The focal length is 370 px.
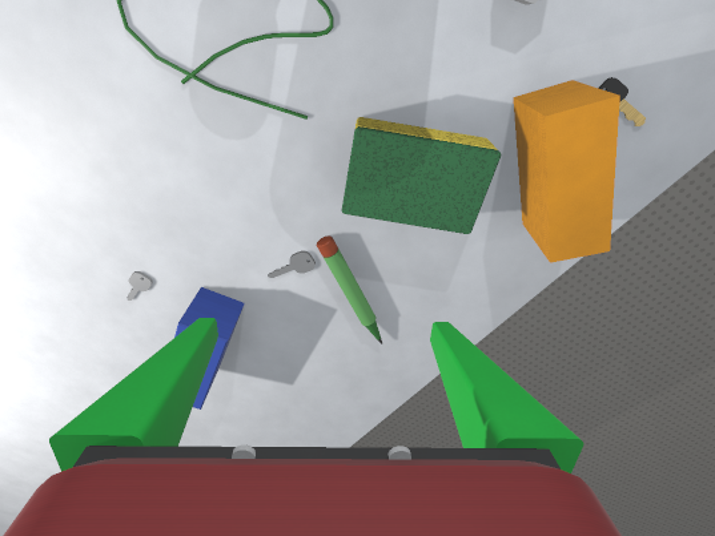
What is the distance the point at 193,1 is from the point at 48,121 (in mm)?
173

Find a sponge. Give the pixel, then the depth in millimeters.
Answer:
[418,176], 285 millimeters

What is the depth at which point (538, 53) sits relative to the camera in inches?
10.58

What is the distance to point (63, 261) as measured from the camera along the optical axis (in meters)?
0.393

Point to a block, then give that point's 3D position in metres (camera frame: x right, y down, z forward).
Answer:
(567, 168), at (0.140, -0.067, 0.252)

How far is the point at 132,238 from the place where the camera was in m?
0.373

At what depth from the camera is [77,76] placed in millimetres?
285

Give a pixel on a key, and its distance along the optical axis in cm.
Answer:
[296, 265], 38.0 cm

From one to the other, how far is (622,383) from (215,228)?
1.847 metres

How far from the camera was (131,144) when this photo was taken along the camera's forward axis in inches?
12.43

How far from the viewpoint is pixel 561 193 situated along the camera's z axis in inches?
10.34

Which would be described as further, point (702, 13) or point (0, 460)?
point (0, 460)

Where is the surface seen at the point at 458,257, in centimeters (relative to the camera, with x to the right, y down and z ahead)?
(9.9, -1.2, 37.1)

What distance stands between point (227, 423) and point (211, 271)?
279 mm

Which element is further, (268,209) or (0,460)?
(0,460)

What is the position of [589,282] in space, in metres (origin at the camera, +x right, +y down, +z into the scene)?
(0.804, 0.047, 1.341)

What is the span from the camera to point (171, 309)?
42.7 centimetres

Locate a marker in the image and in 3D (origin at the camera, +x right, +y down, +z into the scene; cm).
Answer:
(348,283), at (-1.0, 1.5, 37.4)

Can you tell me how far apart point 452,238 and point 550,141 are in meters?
0.133

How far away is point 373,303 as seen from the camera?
0.410m
